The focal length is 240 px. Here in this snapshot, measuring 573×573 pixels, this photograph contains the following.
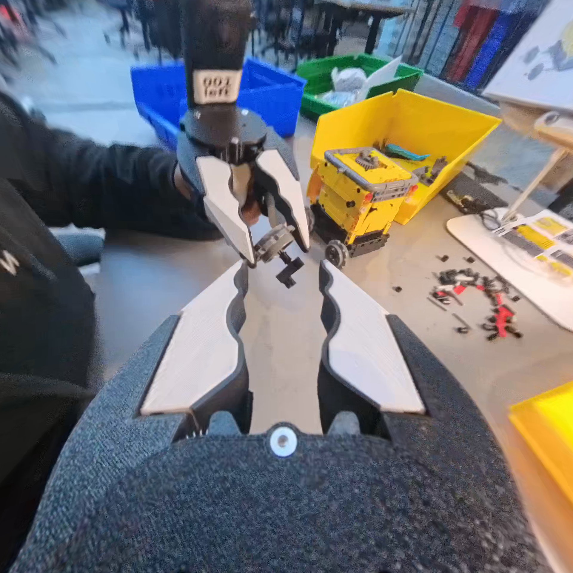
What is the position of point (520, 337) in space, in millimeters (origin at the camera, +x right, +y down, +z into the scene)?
(273, 60, 281)

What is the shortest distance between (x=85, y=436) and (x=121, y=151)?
34.4 centimetres

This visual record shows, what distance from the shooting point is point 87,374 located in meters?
0.227

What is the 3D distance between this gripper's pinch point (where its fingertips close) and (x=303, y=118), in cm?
65.5

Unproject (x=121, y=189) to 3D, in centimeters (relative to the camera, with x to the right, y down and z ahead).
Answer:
(-20.3, -12.0, 29.6)

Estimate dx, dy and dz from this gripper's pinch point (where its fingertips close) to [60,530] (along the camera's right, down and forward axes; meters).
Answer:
(-0.040, 0.058, -0.110)

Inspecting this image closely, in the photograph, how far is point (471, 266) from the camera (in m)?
0.350

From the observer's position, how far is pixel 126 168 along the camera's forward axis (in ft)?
0.948

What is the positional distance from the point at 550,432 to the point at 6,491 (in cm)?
37.7

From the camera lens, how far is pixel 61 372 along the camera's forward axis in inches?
7.89

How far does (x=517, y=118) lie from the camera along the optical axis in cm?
29.5

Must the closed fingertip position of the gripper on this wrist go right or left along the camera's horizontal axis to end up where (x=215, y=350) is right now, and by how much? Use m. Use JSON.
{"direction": "left", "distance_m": 0.023}

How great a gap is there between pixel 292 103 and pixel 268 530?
2.093 feet

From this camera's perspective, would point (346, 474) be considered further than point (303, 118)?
No

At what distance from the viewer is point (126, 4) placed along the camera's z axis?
3.018 m

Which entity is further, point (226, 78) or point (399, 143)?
point (399, 143)

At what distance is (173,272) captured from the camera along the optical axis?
0.308 metres

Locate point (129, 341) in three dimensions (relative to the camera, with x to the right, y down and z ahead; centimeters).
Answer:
(-16.3, 5.7, 25.0)

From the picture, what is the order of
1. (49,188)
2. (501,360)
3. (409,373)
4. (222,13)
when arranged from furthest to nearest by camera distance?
(49,188)
(501,360)
(222,13)
(409,373)

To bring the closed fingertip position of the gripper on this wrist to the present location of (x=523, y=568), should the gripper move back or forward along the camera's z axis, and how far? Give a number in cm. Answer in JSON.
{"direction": "back", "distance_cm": 11.4}

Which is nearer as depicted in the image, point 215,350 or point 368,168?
point 215,350

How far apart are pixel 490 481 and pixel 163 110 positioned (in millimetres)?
723

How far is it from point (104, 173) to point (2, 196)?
0.331 feet

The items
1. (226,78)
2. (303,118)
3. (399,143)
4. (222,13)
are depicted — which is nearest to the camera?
(222,13)

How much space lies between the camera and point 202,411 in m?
0.063

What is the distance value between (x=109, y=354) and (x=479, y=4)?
5.676 meters

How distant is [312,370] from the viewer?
24.3 centimetres
